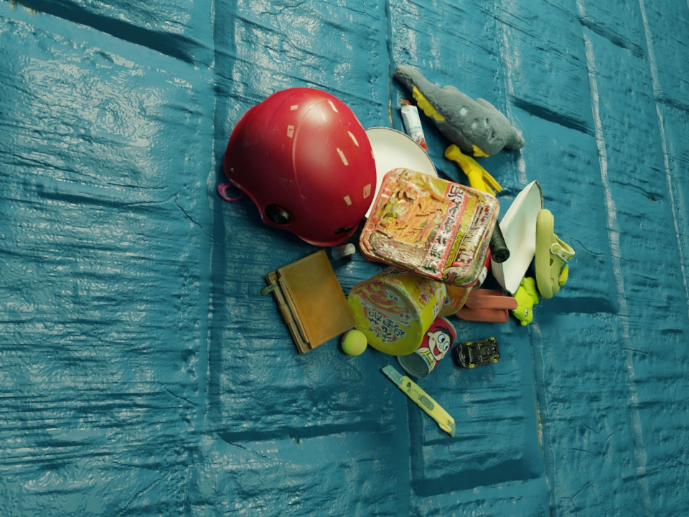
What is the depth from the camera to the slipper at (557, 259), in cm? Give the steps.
Opposite edges: (548, 209), (544, 298)
Physical span across the line of sight ≈ 18.0 cm
Apparent span = √((548 - 544)² + (298 - 209)²) = 89 px
Focal length ≈ 660 px
Depth = focal length · physical span / apparent span = 660 · 18.0 / 89 = 133.5 cm
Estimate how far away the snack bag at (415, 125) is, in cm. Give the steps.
Opposite edges: (400, 99), (426, 150)
Physical span across the line of sight ≈ 10.6 cm
Apparent span = √((426 - 400)² + (150 - 99)²) = 57 px
Depth = focal length · physical span / apparent span = 660 · 10.6 / 57 = 122.7 cm
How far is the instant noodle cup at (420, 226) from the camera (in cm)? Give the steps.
Opposite edges: (371, 209), (489, 245)
Physical span across the line of sight ≈ 18.8 cm
Apparent span = √((489 - 371)² + (245 - 209)²) = 123 px
Depth = focal length · physical span / apparent span = 660 · 18.8 / 123 = 100.9 cm
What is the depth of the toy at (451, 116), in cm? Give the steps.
Opposite edges: (398, 64), (519, 149)
Physical span across the line of sight ≈ 29.2 cm
Apparent span = √((519 - 398)² + (149 - 64)²) = 148 px
Depth = focal length · physical span / apparent span = 660 · 29.2 / 148 = 130.2 cm
